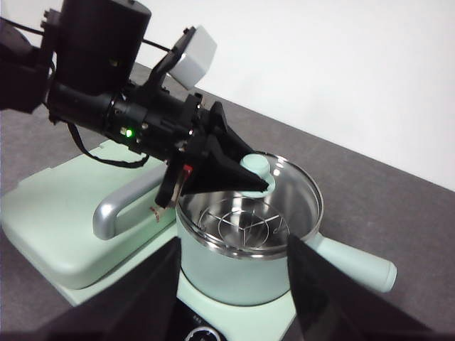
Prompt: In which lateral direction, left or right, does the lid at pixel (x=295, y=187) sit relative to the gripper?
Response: right

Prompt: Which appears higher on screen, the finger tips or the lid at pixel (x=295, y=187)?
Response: the lid at pixel (x=295, y=187)

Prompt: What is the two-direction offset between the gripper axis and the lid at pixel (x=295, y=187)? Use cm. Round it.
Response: right by 7 centimeters, then down by 8 centimeters

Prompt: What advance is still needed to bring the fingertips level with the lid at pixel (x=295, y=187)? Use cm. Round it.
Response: about 24 centimeters

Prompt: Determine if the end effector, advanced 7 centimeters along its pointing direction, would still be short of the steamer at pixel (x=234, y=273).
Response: yes

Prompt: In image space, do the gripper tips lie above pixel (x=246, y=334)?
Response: yes

